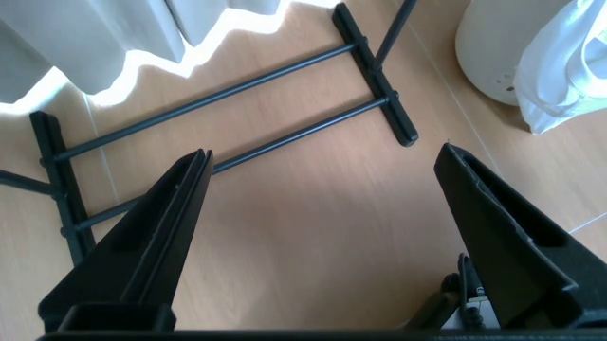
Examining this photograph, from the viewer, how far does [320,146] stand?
726 millimetres

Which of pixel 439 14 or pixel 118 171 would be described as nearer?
pixel 118 171

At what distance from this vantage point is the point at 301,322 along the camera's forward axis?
62.6cm

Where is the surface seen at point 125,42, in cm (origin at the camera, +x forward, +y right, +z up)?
(69.0, -39.7, 28.8)

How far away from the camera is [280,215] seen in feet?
2.234

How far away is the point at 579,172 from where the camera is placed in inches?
29.30

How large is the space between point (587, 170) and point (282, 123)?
0.750 metres

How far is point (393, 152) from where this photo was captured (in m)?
0.731

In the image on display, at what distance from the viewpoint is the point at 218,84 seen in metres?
0.752

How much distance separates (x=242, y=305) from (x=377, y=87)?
0.579 meters

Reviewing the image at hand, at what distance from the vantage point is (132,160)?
27.32 inches

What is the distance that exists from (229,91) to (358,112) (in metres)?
0.308

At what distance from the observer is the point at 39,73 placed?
0.665 meters

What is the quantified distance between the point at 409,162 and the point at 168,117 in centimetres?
56.8

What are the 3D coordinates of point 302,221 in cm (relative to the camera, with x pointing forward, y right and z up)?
(68.0, 0.0, -11.2)

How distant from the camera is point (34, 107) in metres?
0.707

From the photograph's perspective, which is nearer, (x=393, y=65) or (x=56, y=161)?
(x=56, y=161)

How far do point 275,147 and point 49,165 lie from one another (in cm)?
48.5

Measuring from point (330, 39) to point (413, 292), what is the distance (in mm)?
637

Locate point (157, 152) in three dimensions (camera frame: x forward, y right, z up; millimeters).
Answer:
(702, -328, 41)

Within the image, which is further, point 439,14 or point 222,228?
point 439,14
